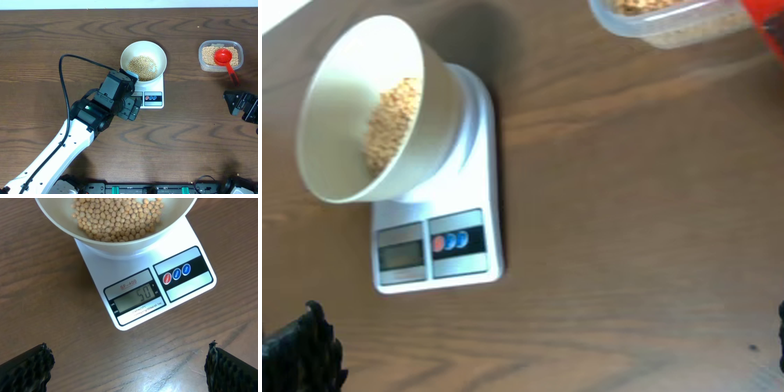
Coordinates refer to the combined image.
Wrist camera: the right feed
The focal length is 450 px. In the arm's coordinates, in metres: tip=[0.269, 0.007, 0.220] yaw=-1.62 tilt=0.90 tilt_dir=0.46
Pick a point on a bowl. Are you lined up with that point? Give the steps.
Bowl: at (360, 110)
Where the gripper would land if it went straight down: (736, 327)
Gap right in the picture ≈ -0.321 m
Gap up in the picture ≈ 0.203 m
Picture right, in the arm's axes = (cos(yaw), sin(yaw)) = (cos(-1.62), sin(-1.62)) = (-0.049, -0.999)
Picture up, in the arm's axes = (-sin(yaw), cos(yaw)) = (0.999, -0.049)
Move = gap right × picture right + gap up × picture up = -0.321 × (-0.049, -0.999) + 0.203 × (0.999, -0.049) = (0.219, 0.311) m
Target = tip + move = (0.269, 0.007) + (0.219, 0.311) = (0.488, 0.318) m
Length of the move = √(0.219² + 0.311²) = 0.380 m
Lined up (within 0.02 m)? 0.380 ≥ 0.02, so no
